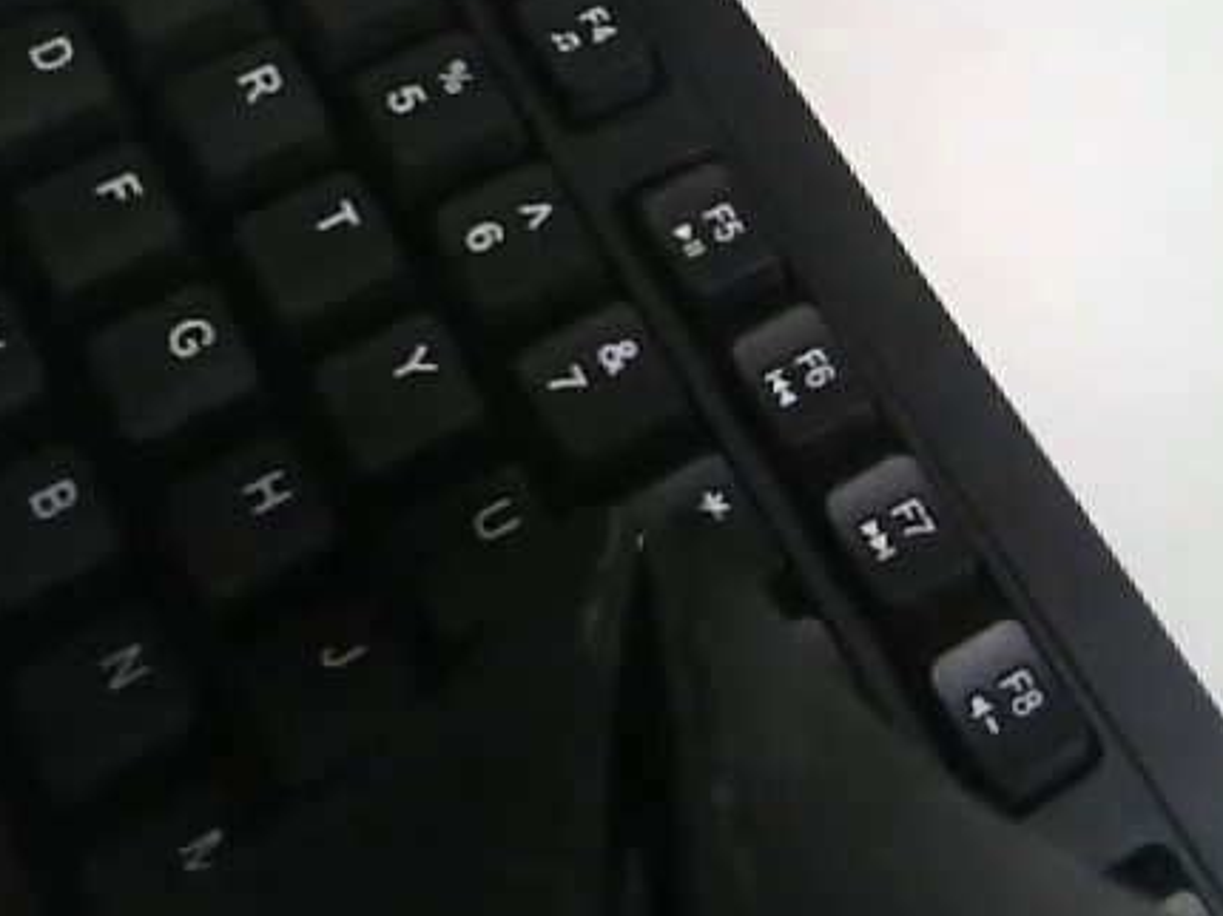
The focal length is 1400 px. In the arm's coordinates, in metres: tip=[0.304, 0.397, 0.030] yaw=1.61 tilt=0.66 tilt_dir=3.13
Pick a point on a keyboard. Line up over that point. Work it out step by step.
Keyboard: pixel (294, 189)
Going straight down, the gripper lands at: (621, 691)
Error right in the image ≈ -0.036 m
Error up in the image ≈ 0.053 m
Image right, in the arm's axes = (cos(yaw), sin(yaw)) = (cos(1.61), sin(1.61)) = (-0.039, 0.999)
Image up, in the arm's axes = (-sin(yaw), cos(yaw)) = (-0.999, -0.039)
Move = error right * image right + error up * image up = -0.036 * (-0.039, 0.999) + 0.053 * (-0.999, -0.039) = (-0.052, -0.038) m
Goal = tip + move = (0.304, 0.397) + (-0.052, -0.038) = (0.252, 0.359) m
Distance to move = sqrt((-0.052)^2 + (-0.038)^2) = 0.064 m
Lined up before moving (within 0.02 m)? 0.064 >= 0.02, so no
